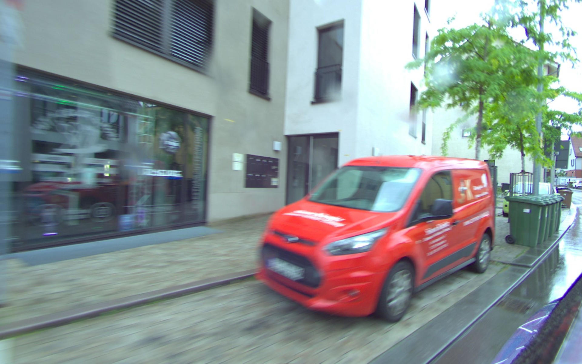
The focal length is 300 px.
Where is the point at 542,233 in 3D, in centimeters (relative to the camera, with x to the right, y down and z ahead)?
(594, 123, 700)

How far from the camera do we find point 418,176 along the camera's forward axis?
371 centimetres

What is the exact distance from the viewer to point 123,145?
18.8 ft

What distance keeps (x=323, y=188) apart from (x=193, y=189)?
4.97m

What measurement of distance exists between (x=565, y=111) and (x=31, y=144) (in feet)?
44.3

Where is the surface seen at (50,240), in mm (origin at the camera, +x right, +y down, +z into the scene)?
(-4044, 1012, 5143)

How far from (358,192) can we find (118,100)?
15.8 ft

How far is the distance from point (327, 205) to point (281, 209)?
0.61 meters

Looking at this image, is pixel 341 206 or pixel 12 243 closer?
pixel 341 206

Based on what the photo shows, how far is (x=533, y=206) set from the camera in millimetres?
6618

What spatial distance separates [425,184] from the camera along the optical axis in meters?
3.56

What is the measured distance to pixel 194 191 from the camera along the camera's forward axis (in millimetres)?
7191

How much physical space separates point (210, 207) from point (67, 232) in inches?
115

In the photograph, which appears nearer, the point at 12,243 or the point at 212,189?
the point at 12,243

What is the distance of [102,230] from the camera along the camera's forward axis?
20.1ft

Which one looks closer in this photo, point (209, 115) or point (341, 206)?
point (341, 206)

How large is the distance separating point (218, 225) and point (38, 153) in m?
3.82

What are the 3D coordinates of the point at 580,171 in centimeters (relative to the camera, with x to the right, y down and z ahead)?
(6751, -147, 6933)

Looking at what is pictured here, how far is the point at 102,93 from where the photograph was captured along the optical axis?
5.58 metres

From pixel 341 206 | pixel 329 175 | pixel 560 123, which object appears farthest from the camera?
pixel 560 123

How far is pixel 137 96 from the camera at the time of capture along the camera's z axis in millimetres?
5920

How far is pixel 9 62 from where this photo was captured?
300 centimetres

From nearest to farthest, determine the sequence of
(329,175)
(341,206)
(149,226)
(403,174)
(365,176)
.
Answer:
1. (341,206)
2. (403,174)
3. (329,175)
4. (365,176)
5. (149,226)
